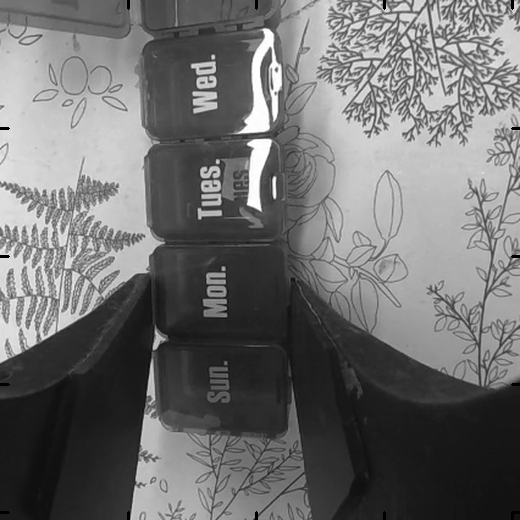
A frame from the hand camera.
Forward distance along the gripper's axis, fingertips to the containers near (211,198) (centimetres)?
Something like 0.9 centimeters.

